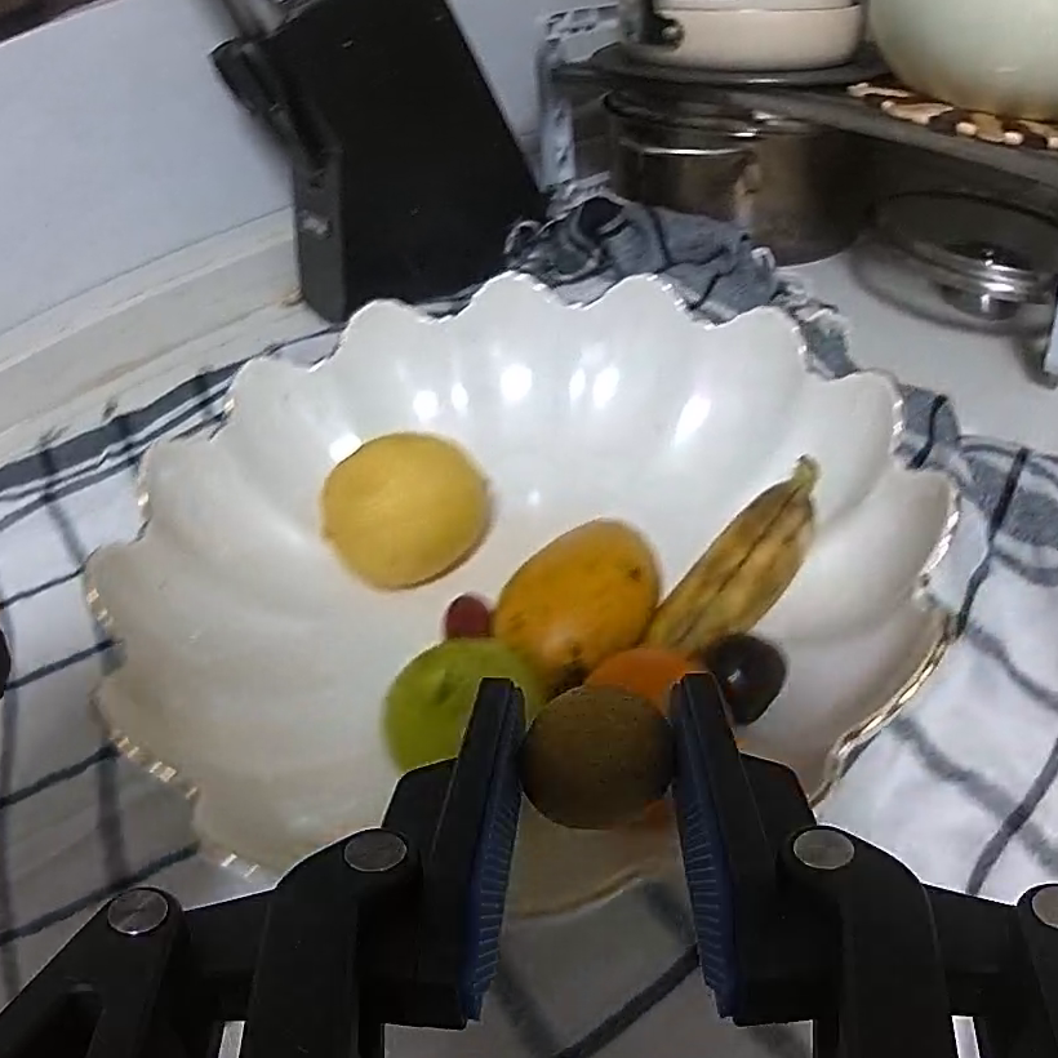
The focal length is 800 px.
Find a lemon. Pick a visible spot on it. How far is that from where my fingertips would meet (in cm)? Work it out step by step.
Where the fingertips would meet: pixel (599, 709), depth ≈ 12.9 cm
Lemon: pixel (404, 509), depth ≈ 27.0 cm
Ahead = object depth − fingertip depth = 27.0 − 12.9 = 14.1 cm
Right of the fingertips ≈ -6.6 cm
Down from the fingertips ≈ -3.0 cm
Total distance = √(ahead² + right² + down²) = √(14.1² + (-6.6)² + (-3.0)²) = 15.9 cm
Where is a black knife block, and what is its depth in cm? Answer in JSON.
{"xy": [404, 130], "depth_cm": 42.9}
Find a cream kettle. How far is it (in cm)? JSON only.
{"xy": [994, 4], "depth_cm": 32.8}
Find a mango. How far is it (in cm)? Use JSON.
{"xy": [577, 588], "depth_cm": 24.5}
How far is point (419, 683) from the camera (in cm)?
21.3
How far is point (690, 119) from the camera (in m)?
0.474
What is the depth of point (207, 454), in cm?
29.4
